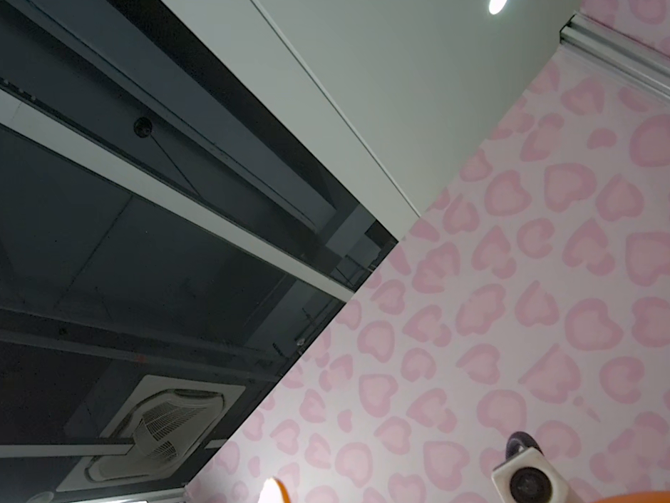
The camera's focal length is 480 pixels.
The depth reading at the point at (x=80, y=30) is 182 cm.
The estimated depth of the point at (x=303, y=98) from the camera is 208 cm.
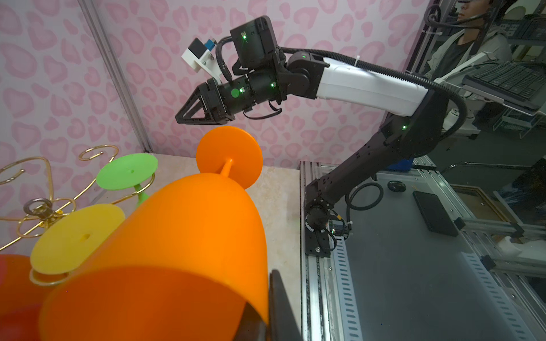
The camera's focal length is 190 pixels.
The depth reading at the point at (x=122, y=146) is 78 cm.
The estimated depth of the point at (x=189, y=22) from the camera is 61 cm.
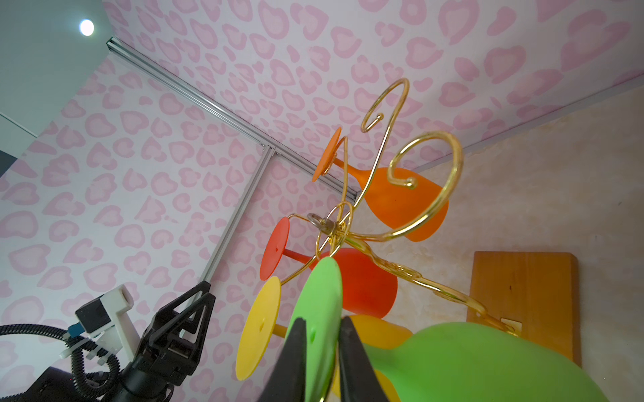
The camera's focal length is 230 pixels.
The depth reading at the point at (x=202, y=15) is 54 cm.
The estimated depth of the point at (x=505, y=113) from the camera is 46 cm.
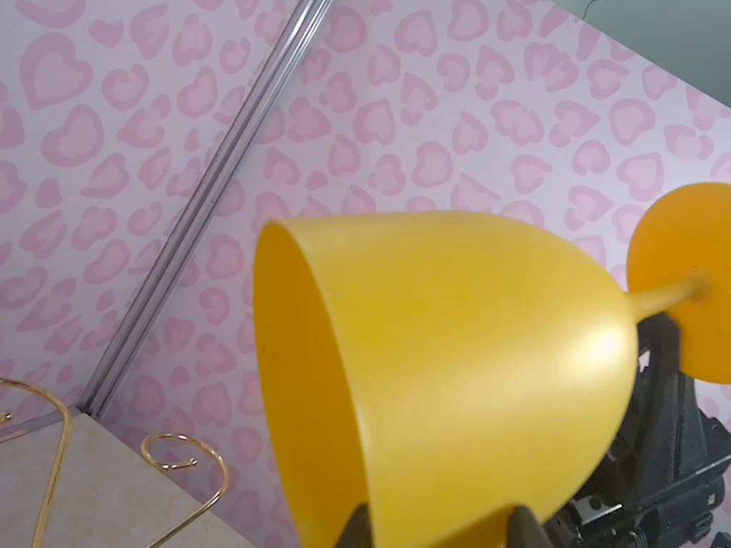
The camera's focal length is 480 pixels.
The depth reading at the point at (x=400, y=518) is 8 cm.
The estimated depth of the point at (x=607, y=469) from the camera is 22 cm.
